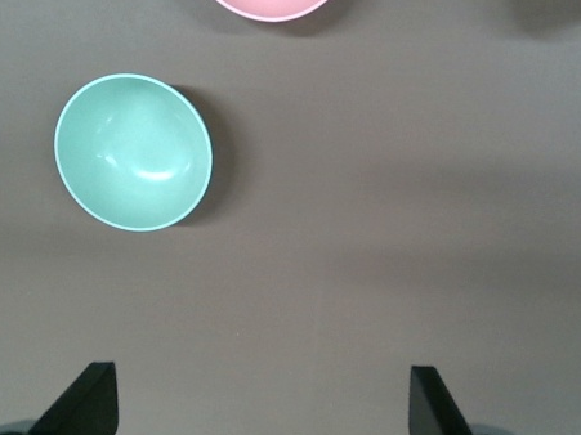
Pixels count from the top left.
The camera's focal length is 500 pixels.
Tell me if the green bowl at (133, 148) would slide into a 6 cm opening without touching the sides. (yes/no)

No

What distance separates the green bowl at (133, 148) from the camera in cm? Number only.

46.2

